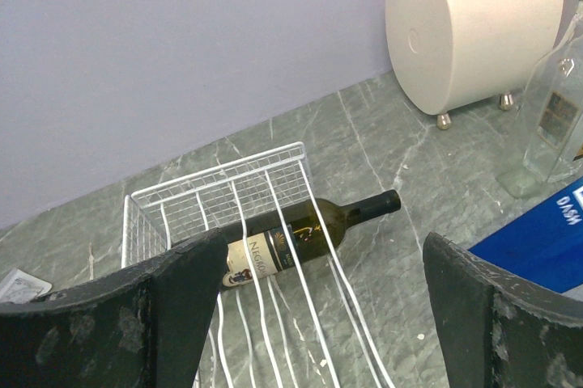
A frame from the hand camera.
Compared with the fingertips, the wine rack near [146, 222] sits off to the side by 21.6 cm to the left.
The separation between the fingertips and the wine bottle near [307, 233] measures 26.8 cm.
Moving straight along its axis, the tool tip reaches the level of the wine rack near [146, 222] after 14.5 cm.
